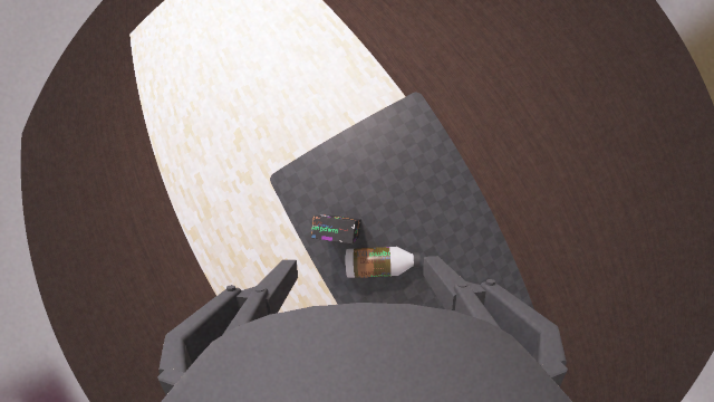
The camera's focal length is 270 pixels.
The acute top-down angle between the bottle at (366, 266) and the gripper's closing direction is 2 degrees.
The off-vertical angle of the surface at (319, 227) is 90 degrees.
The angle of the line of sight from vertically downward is 6 degrees.
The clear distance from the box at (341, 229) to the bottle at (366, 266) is 21mm.
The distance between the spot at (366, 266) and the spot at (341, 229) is 110mm.
